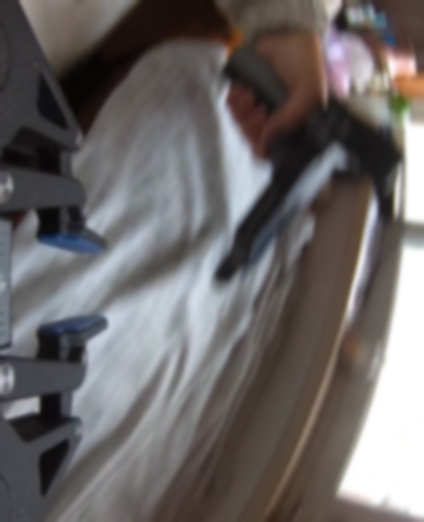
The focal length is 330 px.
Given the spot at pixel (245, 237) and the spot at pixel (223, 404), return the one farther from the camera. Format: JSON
{"estimate": "spot at pixel (223, 404)"}
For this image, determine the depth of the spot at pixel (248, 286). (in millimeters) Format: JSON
{"estimate_mm": 429}
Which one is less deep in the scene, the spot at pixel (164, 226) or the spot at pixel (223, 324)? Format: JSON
{"estimate": "spot at pixel (164, 226)"}
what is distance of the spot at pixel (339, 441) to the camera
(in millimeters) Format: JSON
{"estimate_mm": 500}
